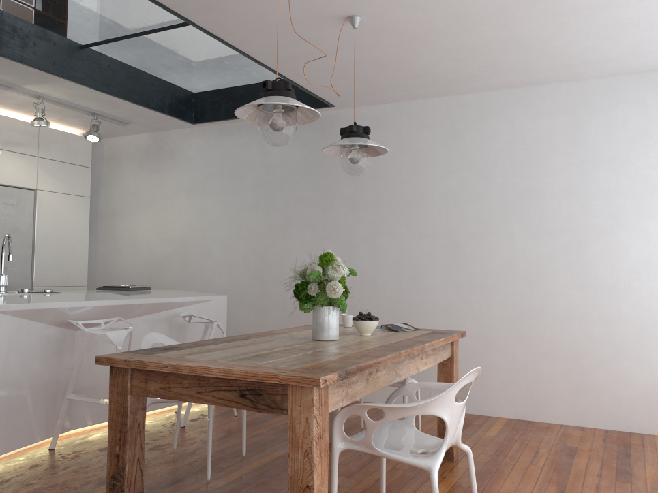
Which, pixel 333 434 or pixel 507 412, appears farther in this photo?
pixel 507 412

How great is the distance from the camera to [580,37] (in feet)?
12.0

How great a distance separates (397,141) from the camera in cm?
504

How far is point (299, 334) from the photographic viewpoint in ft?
10.6

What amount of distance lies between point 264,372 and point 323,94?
10.9ft

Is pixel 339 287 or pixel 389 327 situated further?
pixel 389 327

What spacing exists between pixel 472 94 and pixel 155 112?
278cm

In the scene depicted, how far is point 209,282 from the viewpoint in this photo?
5.82m

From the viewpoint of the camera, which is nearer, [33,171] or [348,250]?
[348,250]

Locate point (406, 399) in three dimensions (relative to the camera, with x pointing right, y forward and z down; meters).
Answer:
(0.46, 3.61, 0.91)

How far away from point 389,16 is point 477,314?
238 cm

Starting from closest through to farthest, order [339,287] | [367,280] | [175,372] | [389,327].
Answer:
[175,372] → [339,287] → [389,327] → [367,280]

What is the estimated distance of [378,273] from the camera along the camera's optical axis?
5056mm

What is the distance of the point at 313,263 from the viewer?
299 centimetres

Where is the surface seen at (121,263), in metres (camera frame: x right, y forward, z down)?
(-2.18, 6.33, 0.18)

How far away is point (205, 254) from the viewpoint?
5855mm

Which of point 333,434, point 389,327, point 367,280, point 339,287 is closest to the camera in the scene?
point 333,434

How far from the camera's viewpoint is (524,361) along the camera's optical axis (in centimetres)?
451

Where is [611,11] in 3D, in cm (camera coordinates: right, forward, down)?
(153, 329, -128)

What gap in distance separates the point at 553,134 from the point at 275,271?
102 inches

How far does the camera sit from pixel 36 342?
352 cm

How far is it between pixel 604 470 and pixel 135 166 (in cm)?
506

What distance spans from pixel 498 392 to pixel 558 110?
2153 millimetres
